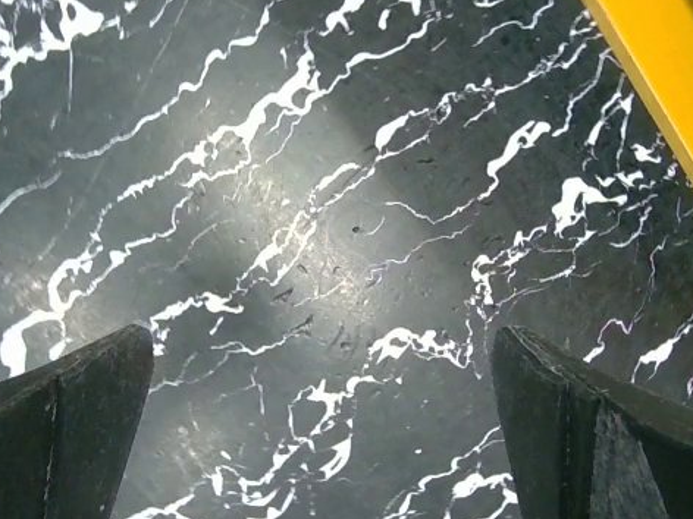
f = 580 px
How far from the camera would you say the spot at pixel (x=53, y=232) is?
Approximately 0.298 meters.

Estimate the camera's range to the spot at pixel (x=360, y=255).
The spot at pixel (x=360, y=255) sits about 0.338 meters away.

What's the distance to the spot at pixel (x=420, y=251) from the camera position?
Looks like 0.347 meters.

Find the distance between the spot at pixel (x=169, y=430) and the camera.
It's about 0.316 meters away.

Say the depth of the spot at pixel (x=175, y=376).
Its depth is about 0.316 meters.

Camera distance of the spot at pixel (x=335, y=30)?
About 0.329 meters from the camera.

